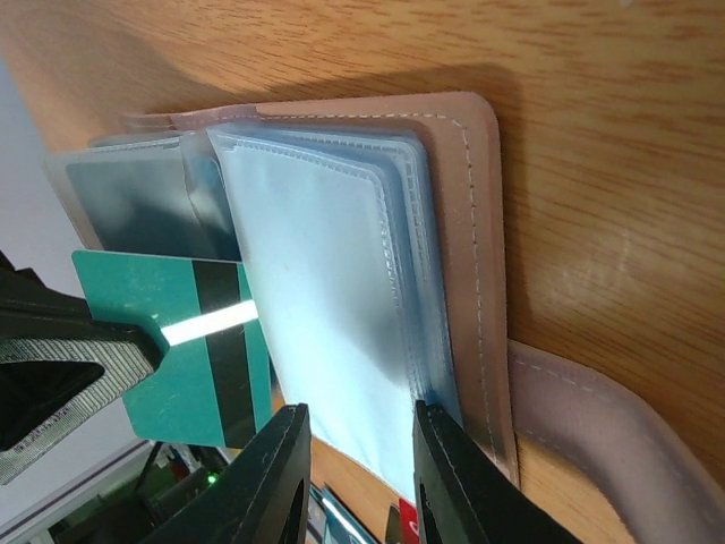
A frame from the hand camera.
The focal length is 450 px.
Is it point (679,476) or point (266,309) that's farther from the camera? I think point (266,309).
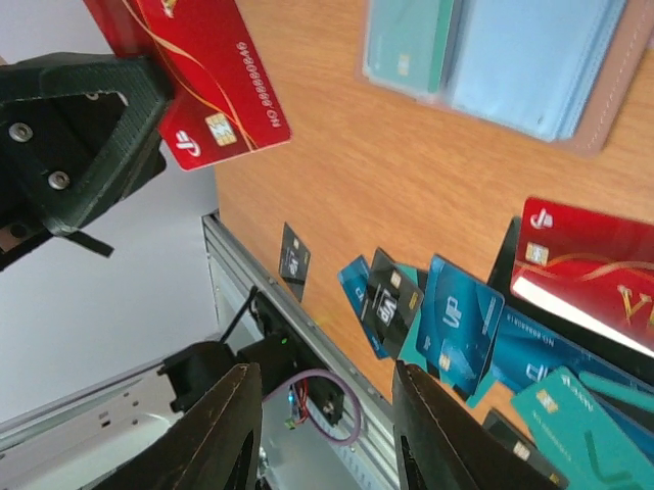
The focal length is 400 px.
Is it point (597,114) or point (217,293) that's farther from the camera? I think point (217,293).
